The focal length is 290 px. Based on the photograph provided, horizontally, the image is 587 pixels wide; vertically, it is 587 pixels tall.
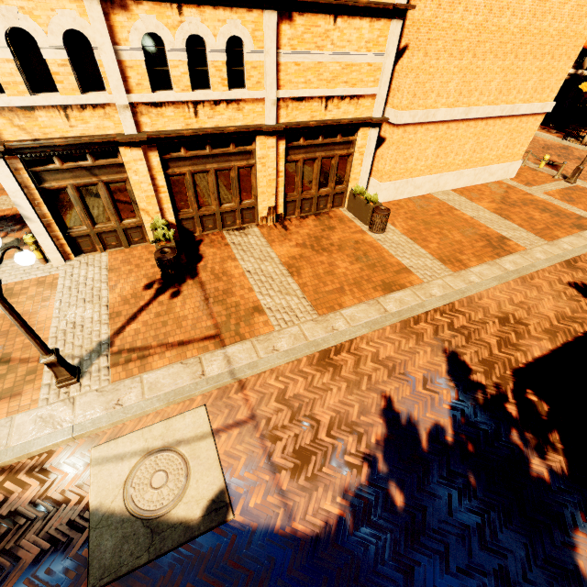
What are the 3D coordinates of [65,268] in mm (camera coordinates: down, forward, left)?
(-755, 8789, 6825)

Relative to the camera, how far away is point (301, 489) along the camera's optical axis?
16.6 feet

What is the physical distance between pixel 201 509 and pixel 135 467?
1.42 metres

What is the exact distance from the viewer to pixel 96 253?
945 centimetres

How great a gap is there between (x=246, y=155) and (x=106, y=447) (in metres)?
8.61

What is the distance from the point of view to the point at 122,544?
4.41 meters

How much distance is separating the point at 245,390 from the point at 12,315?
425 centimetres

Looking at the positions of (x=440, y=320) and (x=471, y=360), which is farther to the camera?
(x=440, y=320)

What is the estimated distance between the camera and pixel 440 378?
22.3 feet

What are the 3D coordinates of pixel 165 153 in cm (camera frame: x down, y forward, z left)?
(-406, 852, 371)

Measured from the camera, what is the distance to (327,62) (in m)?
8.64

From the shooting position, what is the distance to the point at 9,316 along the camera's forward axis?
4.80 metres

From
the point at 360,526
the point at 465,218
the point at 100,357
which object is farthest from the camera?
the point at 465,218

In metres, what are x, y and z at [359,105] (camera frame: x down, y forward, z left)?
(-6.33, 9.86, -2.20)

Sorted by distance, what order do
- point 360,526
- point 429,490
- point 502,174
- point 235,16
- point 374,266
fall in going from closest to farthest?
point 360,526, point 429,490, point 235,16, point 374,266, point 502,174

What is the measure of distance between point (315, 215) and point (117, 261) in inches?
287

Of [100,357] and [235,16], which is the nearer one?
[100,357]

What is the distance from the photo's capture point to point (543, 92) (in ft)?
43.1

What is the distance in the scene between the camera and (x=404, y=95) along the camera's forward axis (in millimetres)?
10398

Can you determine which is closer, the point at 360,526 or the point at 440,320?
the point at 360,526

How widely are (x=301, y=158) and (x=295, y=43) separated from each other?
122 inches

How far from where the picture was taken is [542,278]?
9.77 metres

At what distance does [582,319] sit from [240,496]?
401 inches
